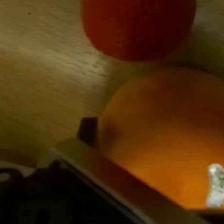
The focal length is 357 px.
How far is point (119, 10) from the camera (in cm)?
12.4
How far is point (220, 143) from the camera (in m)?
0.145
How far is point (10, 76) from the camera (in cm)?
19.2
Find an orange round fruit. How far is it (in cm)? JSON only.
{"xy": [178, 133], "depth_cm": 14.2}
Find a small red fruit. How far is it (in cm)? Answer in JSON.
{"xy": [138, 6], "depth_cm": 12.4}
